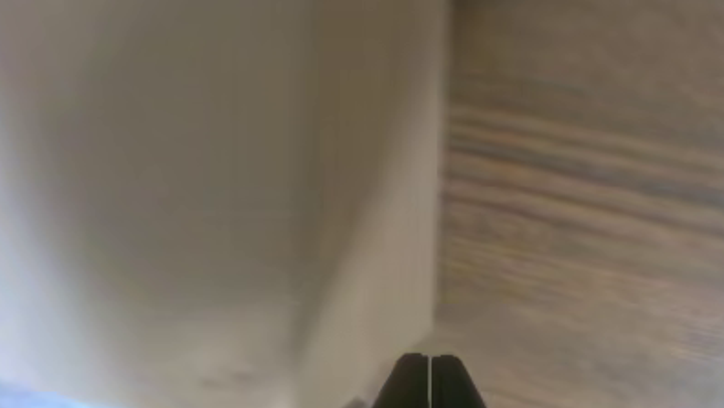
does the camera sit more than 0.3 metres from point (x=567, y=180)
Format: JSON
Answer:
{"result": false}
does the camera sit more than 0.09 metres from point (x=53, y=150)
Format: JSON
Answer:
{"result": true}
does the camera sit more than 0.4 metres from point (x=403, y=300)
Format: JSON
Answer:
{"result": false}
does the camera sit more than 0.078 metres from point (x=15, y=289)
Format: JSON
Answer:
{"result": true}
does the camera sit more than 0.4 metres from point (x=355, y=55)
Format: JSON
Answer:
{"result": false}
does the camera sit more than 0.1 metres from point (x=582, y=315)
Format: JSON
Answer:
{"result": true}
